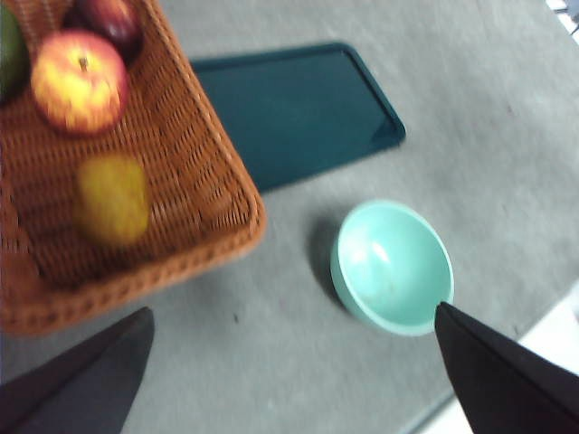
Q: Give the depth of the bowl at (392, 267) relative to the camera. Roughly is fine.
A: The bowl at (392, 267) has a depth from the camera of 43 centimeters.
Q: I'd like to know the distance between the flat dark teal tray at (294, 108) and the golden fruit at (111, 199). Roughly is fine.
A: The real-world distance between the flat dark teal tray at (294, 108) and the golden fruit at (111, 199) is approximately 25 centimeters.
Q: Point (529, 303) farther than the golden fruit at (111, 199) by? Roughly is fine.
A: The additional distance from the camera to point (529, 303), beyond the golden fruit at (111, 199), is 20 centimeters.
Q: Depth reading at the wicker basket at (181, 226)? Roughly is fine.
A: The wicker basket at (181, 226) appears at a camera distance of 36 centimeters.
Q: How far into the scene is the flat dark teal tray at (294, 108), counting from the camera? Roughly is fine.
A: Looking through the camera, the flat dark teal tray at (294, 108) is about 47 centimeters away.
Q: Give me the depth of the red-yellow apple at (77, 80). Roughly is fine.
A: By my estimate, the red-yellow apple at (77, 80) is 30 centimeters from the camera.
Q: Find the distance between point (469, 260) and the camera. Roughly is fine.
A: The scene depth at point (469, 260) is 48 centimeters.
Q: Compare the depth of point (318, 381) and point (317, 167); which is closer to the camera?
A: Looking at point (318, 381) and point (317, 167), what sits nearer the lens is point (318, 381).
